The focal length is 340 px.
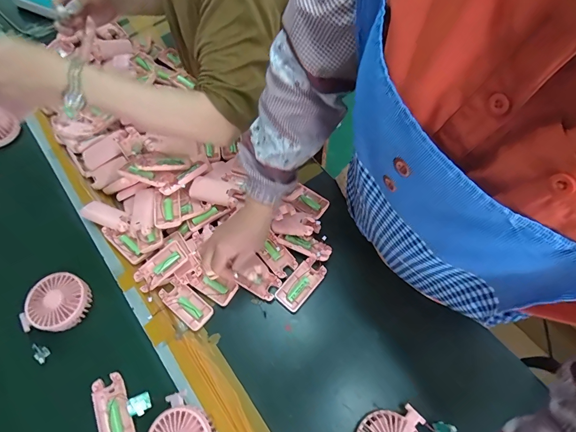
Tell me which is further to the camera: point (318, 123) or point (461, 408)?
point (461, 408)

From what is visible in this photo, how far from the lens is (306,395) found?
1.786 feet

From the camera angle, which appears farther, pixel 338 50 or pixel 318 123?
pixel 318 123

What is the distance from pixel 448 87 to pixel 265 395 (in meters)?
0.51

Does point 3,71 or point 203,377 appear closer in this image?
point 3,71

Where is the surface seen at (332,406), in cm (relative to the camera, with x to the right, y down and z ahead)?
(7.0, 30.2, 53.5)

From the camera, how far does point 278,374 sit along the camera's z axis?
0.55 meters

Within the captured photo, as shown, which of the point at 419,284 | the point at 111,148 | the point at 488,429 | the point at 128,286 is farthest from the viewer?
the point at 111,148

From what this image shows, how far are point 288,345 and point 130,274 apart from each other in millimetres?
310

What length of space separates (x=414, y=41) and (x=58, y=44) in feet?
3.24

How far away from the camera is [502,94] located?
19.3 centimetres

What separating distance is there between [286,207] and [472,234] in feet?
1.29

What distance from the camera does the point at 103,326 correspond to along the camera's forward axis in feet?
1.89

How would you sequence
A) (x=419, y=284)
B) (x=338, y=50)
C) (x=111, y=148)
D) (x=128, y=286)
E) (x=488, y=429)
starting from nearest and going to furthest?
(x=338, y=50) → (x=419, y=284) → (x=488, y=429) → (x=128, y=286) → (x=111, y=148)

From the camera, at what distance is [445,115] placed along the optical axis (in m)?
0.23

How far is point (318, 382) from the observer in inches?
21.71

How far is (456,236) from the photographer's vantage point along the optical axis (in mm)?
252

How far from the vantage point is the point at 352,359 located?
56.3 cm

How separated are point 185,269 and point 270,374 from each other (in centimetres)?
22.8

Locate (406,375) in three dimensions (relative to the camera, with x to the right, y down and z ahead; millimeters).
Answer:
(188, 254, 538)

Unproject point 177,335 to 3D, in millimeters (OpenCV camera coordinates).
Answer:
(-178, 192, 543)

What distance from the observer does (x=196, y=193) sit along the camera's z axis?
61.4cm

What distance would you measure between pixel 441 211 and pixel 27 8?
4.068ft
